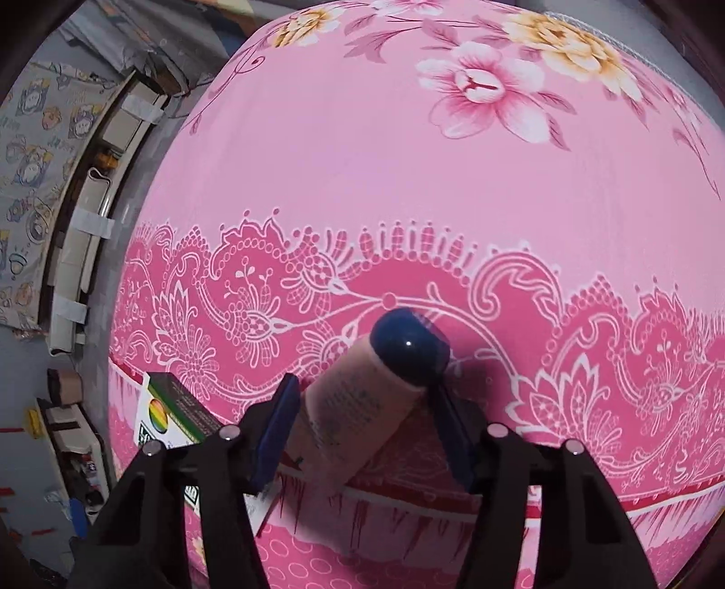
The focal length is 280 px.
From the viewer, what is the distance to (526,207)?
0.409ft

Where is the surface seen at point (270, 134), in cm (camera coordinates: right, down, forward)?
(-7.0, -13.1, 17.3)

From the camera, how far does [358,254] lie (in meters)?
0.147

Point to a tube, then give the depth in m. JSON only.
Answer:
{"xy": [363, 399], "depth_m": 0.120}

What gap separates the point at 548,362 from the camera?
0.117m

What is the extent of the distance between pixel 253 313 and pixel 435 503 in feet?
0.510

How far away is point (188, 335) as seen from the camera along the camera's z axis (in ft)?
0.577

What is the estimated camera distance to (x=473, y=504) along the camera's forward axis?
11.7 cm

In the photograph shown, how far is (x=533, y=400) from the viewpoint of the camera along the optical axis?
11.7 centimetres

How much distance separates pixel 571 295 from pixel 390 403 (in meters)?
0.109

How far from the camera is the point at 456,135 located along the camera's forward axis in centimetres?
13.7

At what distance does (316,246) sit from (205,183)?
0.129 m

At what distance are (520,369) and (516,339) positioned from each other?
0.015 metres

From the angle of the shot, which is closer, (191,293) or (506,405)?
(506,405)

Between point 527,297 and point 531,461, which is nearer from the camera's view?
point 531,461

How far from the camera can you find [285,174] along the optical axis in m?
0.165

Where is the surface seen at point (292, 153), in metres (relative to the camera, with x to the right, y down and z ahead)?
(-0.047, -0.105, 0.165)
